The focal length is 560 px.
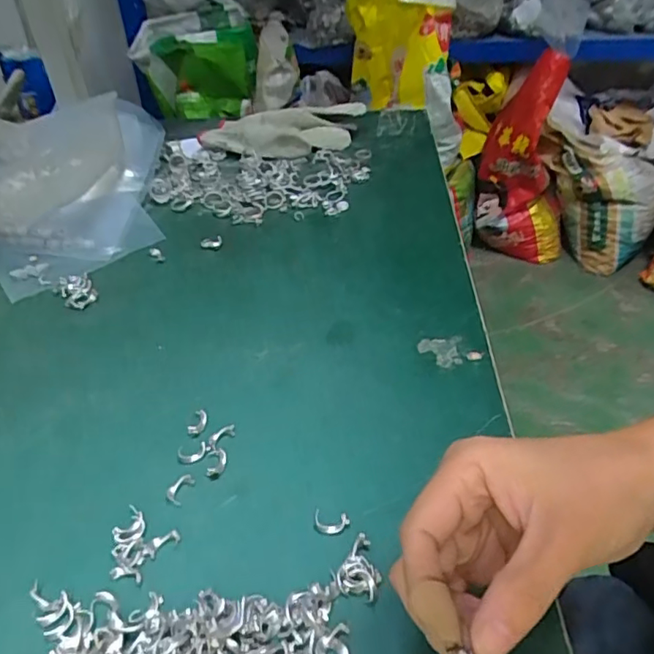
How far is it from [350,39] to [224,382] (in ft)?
5.05

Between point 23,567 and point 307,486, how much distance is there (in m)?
0.16

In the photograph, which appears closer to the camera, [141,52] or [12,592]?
[12,592]

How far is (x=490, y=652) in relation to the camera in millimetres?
186

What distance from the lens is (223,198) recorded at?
603 millimetres

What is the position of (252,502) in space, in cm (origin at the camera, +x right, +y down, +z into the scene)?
(-4.5, 10.4, 33.4)

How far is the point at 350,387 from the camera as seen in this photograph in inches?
15.73

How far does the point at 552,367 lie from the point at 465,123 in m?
0.79

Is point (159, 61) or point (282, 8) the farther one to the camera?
point (282, 8)

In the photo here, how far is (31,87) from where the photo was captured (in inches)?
65.99

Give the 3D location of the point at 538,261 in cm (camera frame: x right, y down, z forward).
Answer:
(67.8, -21.0, 181.1)

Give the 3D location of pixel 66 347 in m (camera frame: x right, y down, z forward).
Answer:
(-0.205, 0.016, 0.438)

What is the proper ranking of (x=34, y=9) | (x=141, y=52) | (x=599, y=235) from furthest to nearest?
(x=599, y=235)
(x=141, y=52)
(x=34, y=9)

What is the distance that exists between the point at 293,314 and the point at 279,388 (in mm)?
81

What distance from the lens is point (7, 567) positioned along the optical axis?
308mm

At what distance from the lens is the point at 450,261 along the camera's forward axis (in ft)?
1.67

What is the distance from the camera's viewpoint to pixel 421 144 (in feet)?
2.31

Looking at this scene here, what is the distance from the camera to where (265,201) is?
598mm

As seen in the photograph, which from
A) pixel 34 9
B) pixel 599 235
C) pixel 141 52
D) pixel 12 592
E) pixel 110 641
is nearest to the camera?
pixel 110 641

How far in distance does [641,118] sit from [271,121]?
1.55 meters

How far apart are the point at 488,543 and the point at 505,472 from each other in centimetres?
3.8

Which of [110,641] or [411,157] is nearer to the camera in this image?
[110,641]

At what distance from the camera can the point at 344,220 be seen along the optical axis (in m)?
0.57
